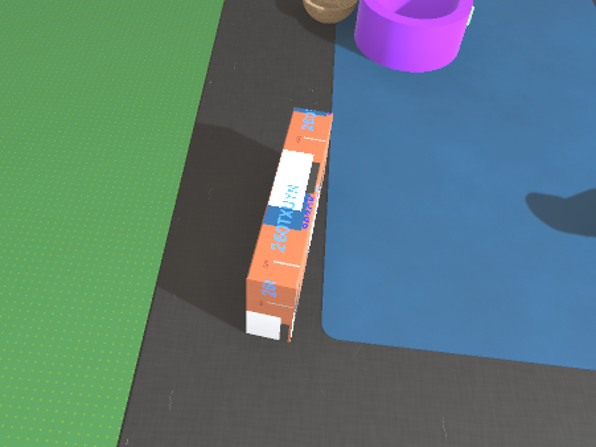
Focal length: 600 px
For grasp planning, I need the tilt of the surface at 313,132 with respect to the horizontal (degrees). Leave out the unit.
0

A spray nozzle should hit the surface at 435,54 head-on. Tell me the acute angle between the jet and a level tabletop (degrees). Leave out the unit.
0

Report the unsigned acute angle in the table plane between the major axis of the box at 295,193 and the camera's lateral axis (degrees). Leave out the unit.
80

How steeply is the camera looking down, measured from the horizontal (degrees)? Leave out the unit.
52

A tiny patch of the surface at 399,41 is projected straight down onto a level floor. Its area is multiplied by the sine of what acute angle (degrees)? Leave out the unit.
0

